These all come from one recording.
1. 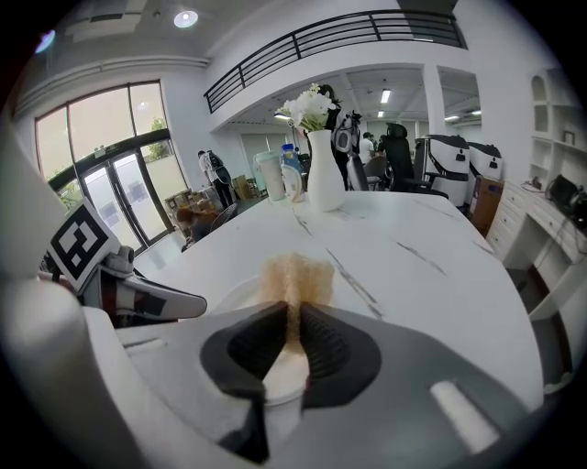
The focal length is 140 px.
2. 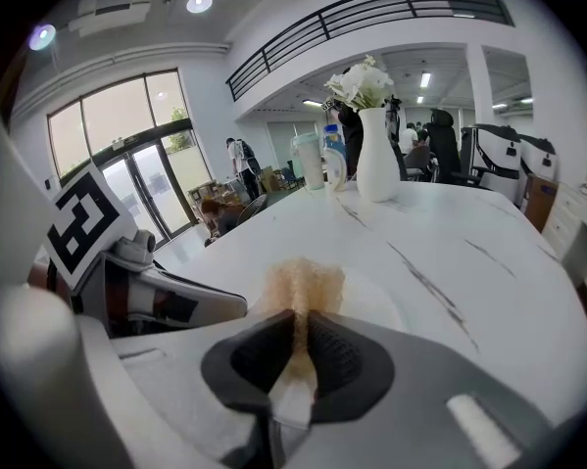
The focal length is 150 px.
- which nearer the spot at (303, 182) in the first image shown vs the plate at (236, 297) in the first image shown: the plate at (236, 297) in the first image shown
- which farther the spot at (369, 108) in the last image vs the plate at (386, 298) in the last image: the spot at (369, 108) in the last image
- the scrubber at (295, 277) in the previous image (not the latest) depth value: 11.7 centimeters
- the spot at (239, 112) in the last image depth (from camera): 335.0 centimeters
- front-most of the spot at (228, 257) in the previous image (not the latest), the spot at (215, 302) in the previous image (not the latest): the spot at (215, 302) in the previous image (not the latest)
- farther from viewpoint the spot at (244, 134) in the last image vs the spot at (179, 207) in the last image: the spot at (244, 134) in the last image
